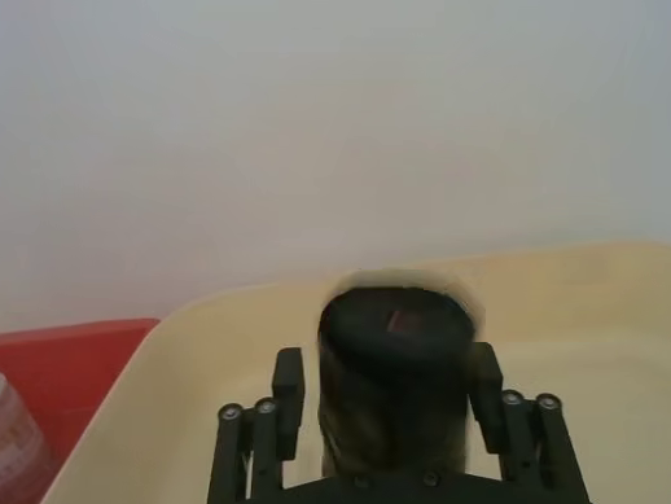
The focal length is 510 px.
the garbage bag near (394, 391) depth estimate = 130 millimeters
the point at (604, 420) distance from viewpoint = 308 millimeters
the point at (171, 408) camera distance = 329 millimeters
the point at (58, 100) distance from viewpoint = 372 millimeters
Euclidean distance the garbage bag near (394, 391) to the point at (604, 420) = 245 millimeters
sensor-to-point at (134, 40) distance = 345 millimeters
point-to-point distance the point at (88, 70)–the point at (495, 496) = 370 millimeters
